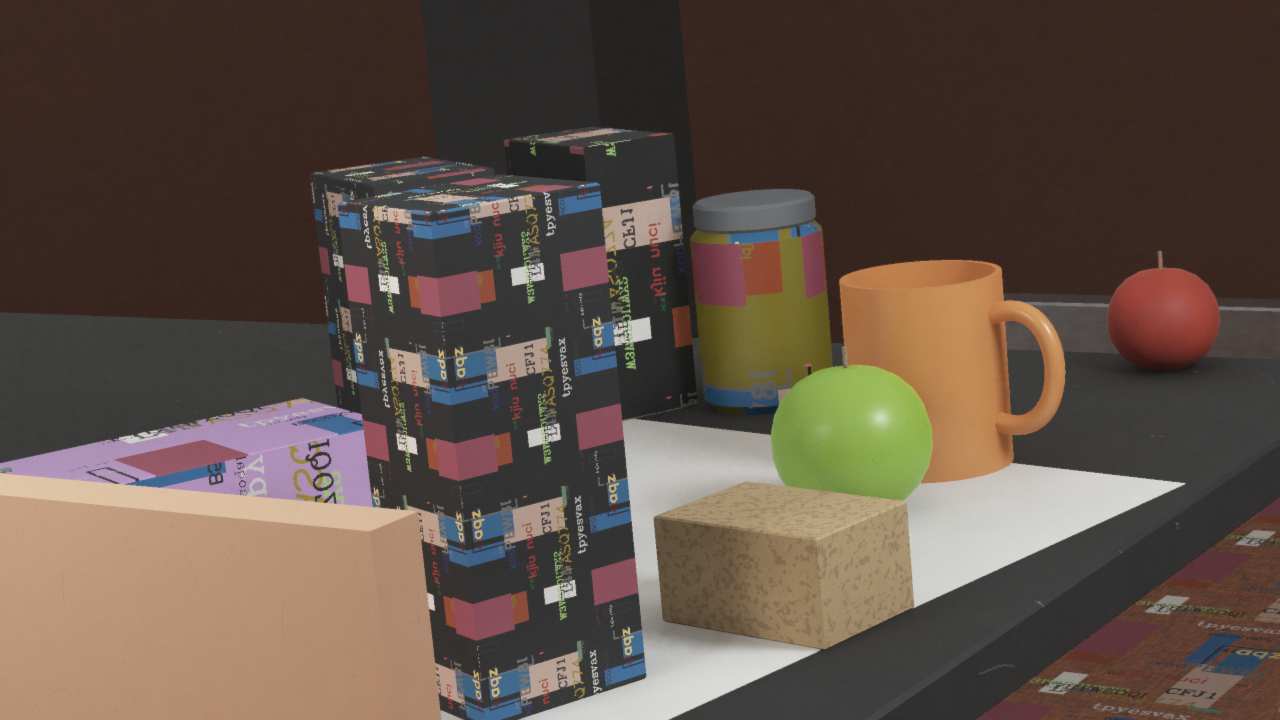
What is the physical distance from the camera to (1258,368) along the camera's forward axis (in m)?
1.401

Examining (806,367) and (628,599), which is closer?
(628,599)

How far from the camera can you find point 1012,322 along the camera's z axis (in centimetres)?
375.1

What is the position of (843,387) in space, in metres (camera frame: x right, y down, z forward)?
(0.094, 0.013, 1.143)

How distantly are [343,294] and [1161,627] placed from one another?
1.899 m

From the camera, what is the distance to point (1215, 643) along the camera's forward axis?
9.681 ft

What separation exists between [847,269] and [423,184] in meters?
3.090

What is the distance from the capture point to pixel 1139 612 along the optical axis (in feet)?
10.146

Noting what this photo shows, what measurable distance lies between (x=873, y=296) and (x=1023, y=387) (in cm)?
23.0

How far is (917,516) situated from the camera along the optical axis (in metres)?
1.159

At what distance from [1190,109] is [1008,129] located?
32.0 centimetres

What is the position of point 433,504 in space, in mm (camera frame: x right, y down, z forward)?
(-77, 54, 922)

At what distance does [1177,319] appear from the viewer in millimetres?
1384

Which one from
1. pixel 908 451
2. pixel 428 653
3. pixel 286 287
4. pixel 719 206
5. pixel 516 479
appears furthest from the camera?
pixel 286 287

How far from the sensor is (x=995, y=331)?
3.998 ft

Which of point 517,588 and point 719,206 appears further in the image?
point 719,206

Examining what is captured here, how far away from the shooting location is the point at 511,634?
0.924 meters
